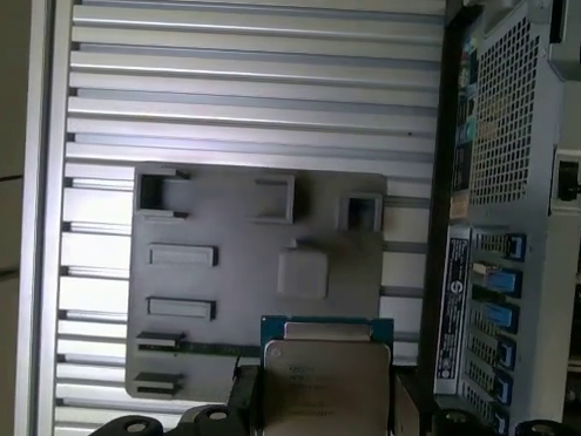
Prompt: Please report the distance between the lens and the cpu located at (x=328, y=407).
Response: It's roughly 6.0 inches from the lens.

Prompt: Does the surface at (x=463, y=363) fall at a range of less than 7.6 inches from the camera? Answer yes or no.
Response: No

Prompt: Say the depth of the surface at (x=533, y=161).
Response: I'd say 9.9 inches.

Prompt: How much distance separates the camera from the surface at (x=295, y=60)?
Response: I'd estimate 16.0 inches.

